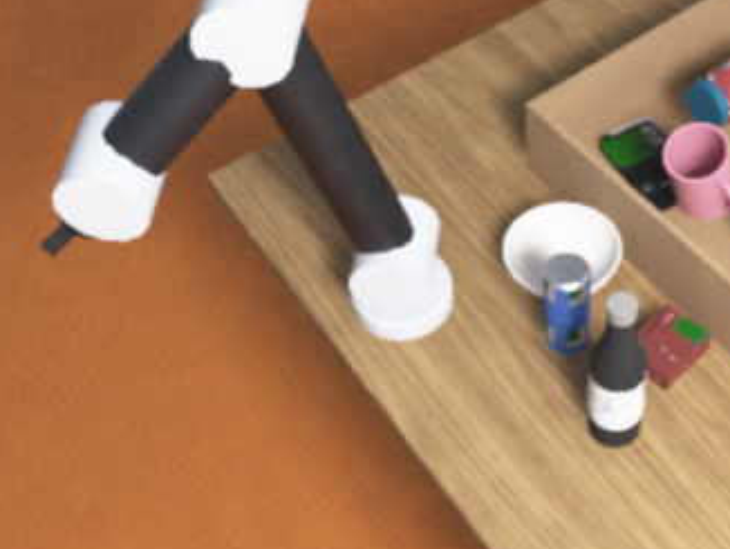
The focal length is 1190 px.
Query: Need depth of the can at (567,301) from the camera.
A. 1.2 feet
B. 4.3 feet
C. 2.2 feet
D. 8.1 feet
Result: B. 4.3 feet
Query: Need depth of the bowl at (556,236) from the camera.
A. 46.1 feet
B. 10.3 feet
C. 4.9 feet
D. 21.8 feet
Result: C. 4.9 feet
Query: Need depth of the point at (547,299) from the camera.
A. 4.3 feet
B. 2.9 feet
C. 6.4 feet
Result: A. 4.3 feet
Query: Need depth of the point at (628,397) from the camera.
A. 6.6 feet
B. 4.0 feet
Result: B. 4.0 feet
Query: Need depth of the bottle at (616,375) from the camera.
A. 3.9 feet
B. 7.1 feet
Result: A. 3.9 feet
